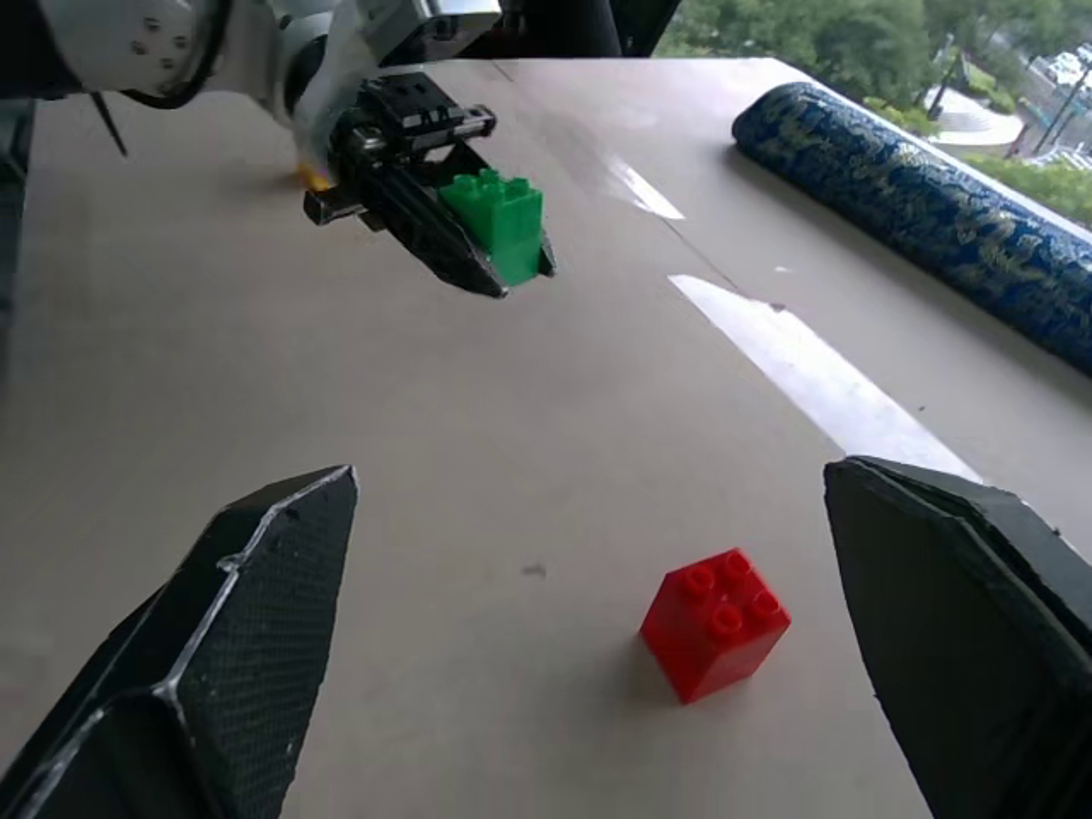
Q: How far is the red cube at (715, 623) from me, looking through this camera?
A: 0.208m.
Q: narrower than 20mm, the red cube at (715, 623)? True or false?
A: False.
